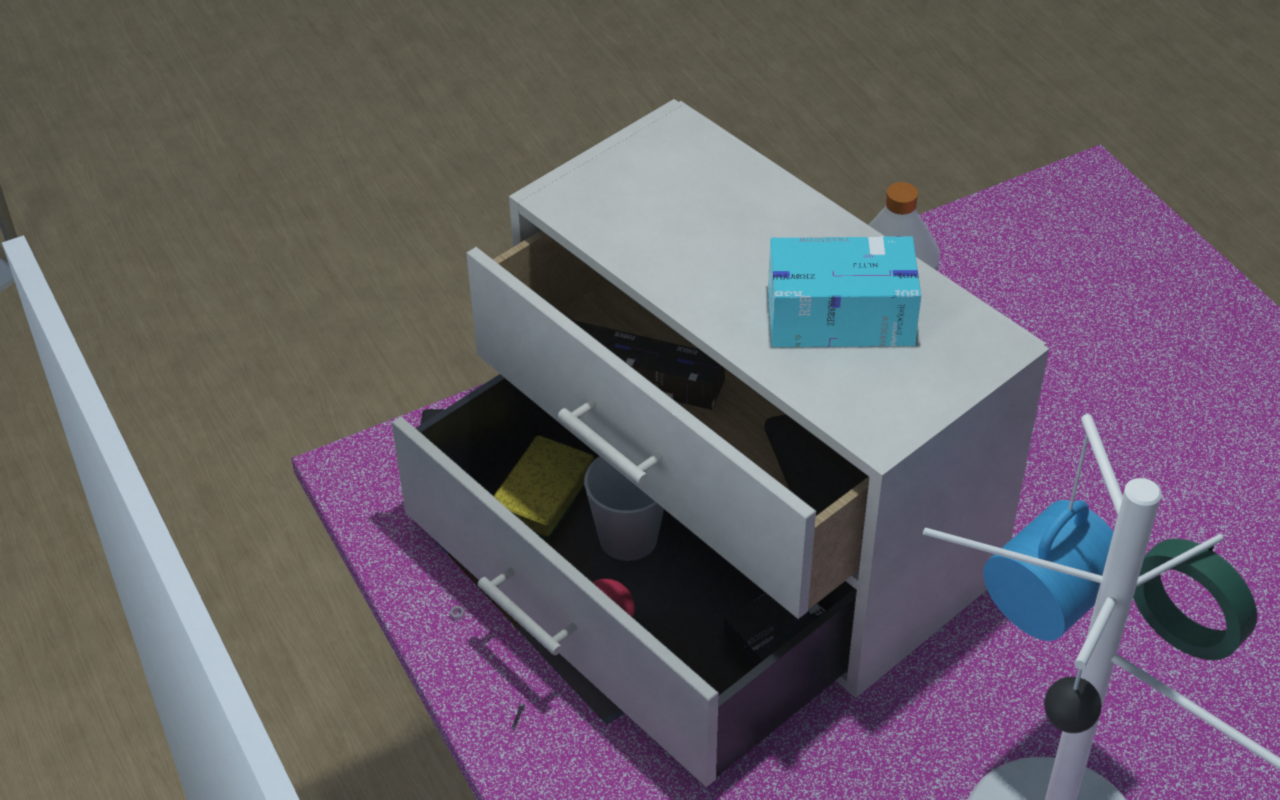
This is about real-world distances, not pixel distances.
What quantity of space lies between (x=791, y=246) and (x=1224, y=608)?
1.609ft

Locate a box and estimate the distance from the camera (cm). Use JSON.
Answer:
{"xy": [843, 291], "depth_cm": 172.0}

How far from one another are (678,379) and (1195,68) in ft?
8.13

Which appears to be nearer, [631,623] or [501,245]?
[631,623]

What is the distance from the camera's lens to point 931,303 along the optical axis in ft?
5.90

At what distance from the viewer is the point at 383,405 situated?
341.2cm

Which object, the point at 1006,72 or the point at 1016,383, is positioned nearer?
the point at 1016,383

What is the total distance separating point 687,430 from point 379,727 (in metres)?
1.39

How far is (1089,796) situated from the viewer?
5.912 feet

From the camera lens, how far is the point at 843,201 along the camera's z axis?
3761 millimetres

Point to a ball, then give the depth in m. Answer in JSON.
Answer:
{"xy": [1072, 705], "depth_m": 1.482}

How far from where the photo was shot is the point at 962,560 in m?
1.89

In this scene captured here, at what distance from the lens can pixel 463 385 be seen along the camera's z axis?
344.3 centimetres

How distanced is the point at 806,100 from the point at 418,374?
3.423 feet

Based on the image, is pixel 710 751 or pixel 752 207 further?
pixel 752 207

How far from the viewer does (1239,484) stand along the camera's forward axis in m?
2.07

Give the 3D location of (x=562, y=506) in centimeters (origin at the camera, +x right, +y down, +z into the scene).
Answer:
(-7.9, 10.8, 201.4)

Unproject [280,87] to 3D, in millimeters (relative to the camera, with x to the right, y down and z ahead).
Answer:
(-729, -634, 4020)

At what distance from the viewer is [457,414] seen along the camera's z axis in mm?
1992
